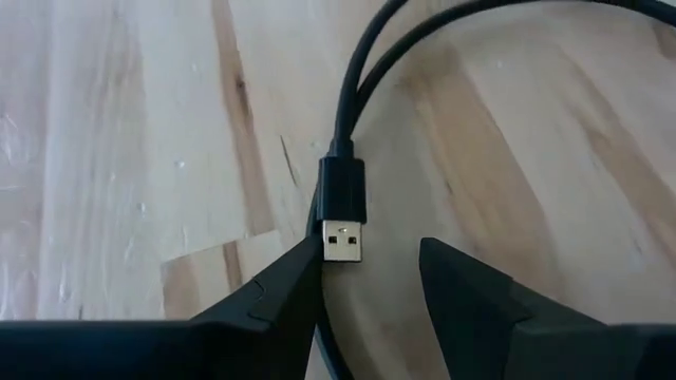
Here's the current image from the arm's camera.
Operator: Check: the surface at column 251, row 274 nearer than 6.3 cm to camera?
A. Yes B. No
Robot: B
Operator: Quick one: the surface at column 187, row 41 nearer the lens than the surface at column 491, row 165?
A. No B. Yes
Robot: A
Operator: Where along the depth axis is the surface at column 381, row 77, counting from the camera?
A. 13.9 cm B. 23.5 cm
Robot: A
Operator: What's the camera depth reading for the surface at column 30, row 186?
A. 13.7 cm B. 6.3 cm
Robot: A
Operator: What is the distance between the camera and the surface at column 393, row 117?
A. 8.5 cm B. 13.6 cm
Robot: B
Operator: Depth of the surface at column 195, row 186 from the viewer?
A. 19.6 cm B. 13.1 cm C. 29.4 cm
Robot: B
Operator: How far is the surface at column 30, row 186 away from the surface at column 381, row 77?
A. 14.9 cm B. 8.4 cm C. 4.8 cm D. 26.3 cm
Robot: A
